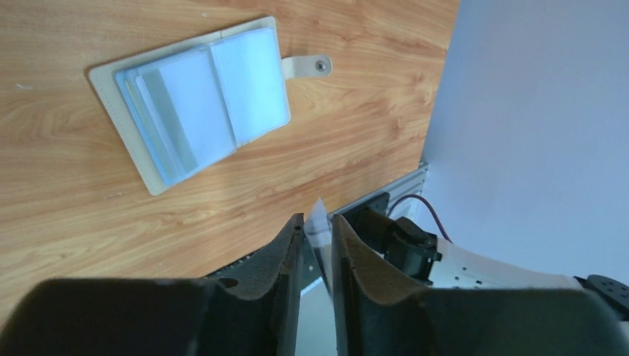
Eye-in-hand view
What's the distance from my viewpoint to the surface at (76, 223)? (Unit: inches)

8.9in

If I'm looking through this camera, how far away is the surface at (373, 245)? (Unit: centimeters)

52.6cm

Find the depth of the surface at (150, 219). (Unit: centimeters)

27.0cm

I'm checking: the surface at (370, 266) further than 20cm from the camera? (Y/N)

N

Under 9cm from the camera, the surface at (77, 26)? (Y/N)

N

